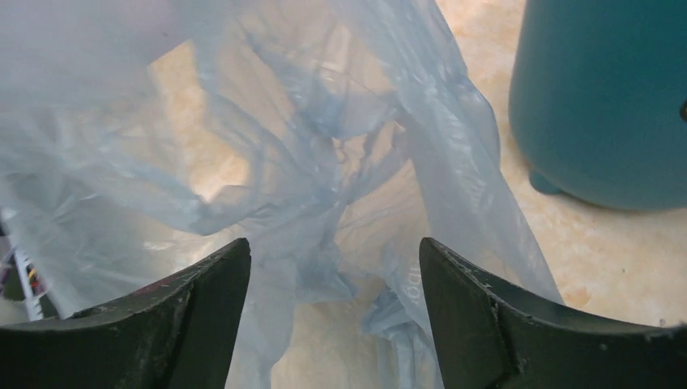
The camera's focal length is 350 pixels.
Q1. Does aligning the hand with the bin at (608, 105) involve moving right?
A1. yes

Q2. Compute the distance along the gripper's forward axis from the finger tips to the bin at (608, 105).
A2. 10.5 cm along the approach axis.

